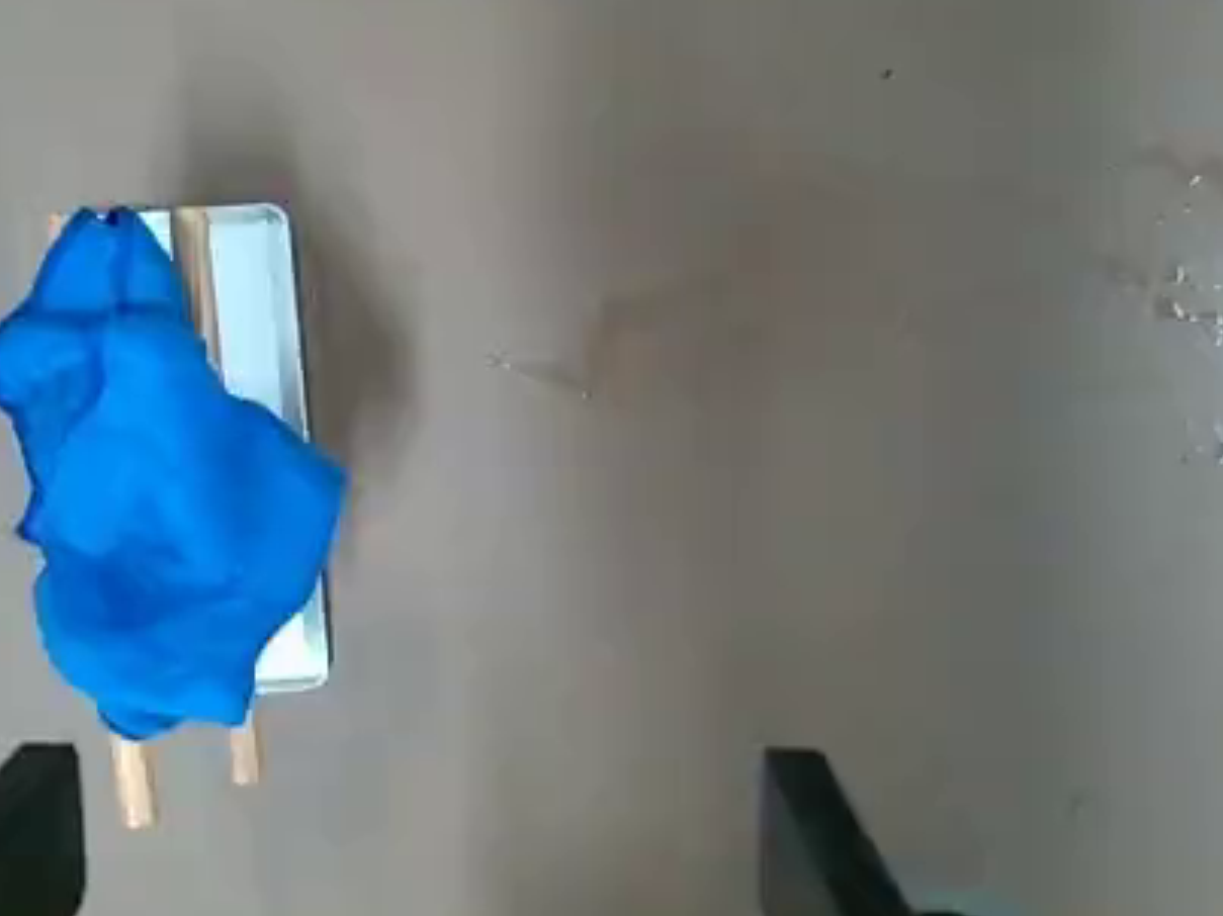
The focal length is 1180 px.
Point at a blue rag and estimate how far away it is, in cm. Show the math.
Location: (177, 520)
Endpoints: (2, 323), (261, 648)
Apparent span = √((261 − 2)² + (648 − 323)²) = 416 px
Physical span ≈ 15.3 cm
Distance from the camera = focal length × physical span / apparent span = 1180 × 15.3 / 416 = 43.4 cm
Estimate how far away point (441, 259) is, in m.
0.568
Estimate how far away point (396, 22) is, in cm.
55.0
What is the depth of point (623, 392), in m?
0.581
